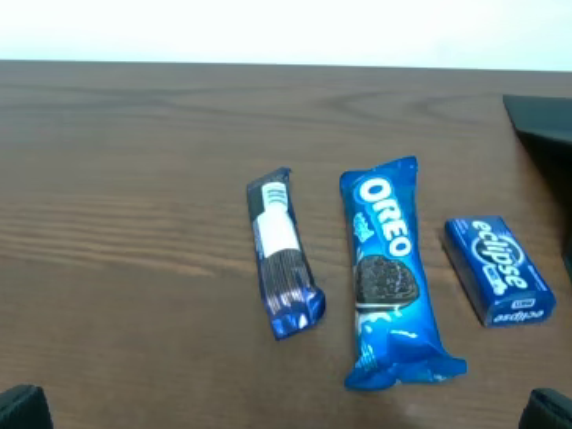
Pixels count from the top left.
Query: Planning a pinch grasp: is the small blue Eclipse box narrower than the 7.7cm finger gap? (yes/no)
Result: yes
Query: please estimate depth for the small blue Eclipse box
Report lengths in centimetres. A rough figure will do.
Result: 28
